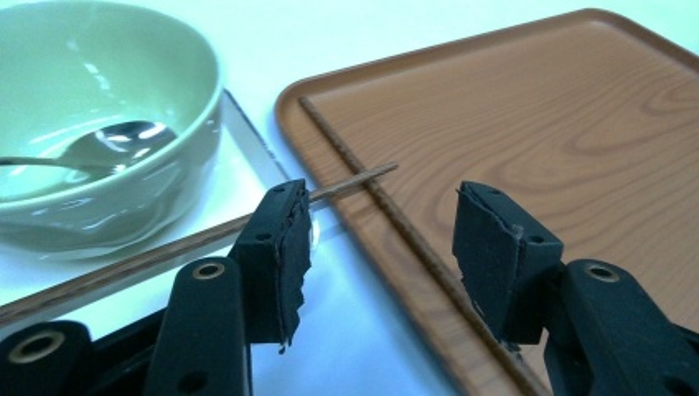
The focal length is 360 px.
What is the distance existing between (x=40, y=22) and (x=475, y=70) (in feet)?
0.881

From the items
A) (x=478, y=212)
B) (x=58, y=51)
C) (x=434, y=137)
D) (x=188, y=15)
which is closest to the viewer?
(x=478, y=212)

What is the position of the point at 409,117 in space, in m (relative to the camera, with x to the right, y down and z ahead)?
(0.040, -0.053, 0.238)

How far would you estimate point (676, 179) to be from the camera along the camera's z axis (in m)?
0.234

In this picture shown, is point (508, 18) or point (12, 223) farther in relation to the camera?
point (508, 18)

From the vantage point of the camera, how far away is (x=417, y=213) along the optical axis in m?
0.191

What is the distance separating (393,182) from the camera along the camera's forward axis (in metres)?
0.203

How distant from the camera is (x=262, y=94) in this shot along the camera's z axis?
23.8 centimetres

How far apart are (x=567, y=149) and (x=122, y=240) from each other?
0.259m

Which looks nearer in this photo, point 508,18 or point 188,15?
point 188,15

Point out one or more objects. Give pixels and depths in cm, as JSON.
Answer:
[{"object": "wooden chopstick", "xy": [355, 179], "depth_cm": 19.2}, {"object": "brown wooden tray", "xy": [561, 116], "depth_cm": 25.9}, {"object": "pale green bowl", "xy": [89, 91], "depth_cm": 18.0}, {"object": "metal spoon", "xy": [116, 144], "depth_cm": 17.2}]

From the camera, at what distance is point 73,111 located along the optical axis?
179 mm

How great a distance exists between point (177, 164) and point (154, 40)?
3.40 inches

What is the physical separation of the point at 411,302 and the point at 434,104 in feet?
0.485

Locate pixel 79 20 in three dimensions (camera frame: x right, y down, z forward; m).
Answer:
(-0.124, -0.082, 0.163)

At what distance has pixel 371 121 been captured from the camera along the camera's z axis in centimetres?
23.1

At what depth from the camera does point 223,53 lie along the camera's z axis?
261mm

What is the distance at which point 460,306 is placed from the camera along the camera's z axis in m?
0.162
